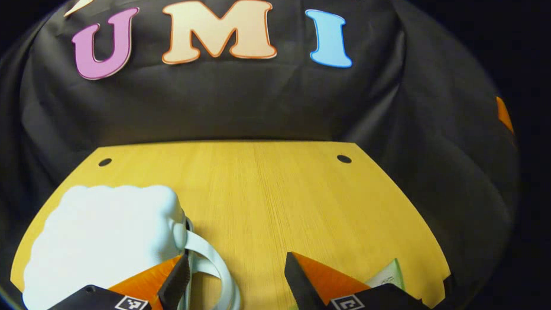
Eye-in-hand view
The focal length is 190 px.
The camera depth at the spot at pixel (356,93) is 66.1 centimeters.
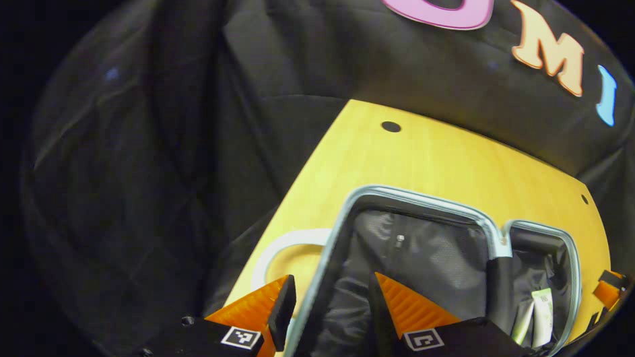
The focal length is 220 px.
The camera depth at the case seen at (418,198) is 25.1 centimeters.
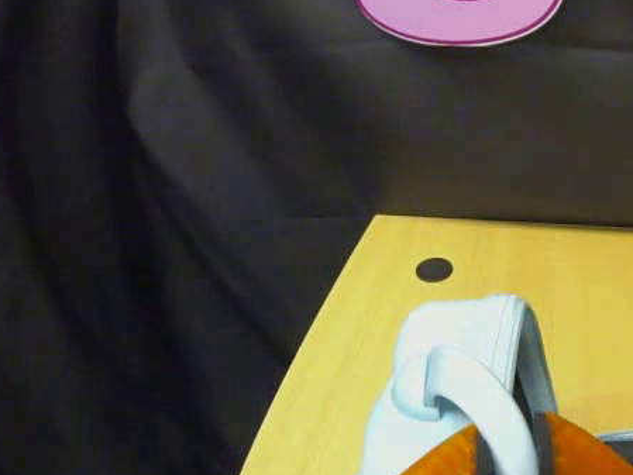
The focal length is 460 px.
The camera depth at the spot at pixel (226,31) is 63.0 centimeters.
